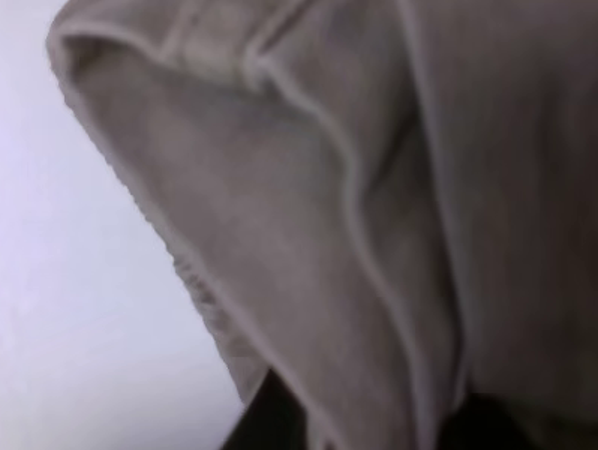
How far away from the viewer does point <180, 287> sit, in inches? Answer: Around 7.0 in
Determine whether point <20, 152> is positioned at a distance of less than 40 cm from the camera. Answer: Yes
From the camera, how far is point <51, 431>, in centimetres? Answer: Around 17.8 cm
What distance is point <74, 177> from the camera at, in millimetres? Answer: Around 176 mm
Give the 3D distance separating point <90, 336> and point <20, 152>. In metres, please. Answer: Around 0.038 m
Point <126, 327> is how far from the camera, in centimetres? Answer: Around 17.8 cm
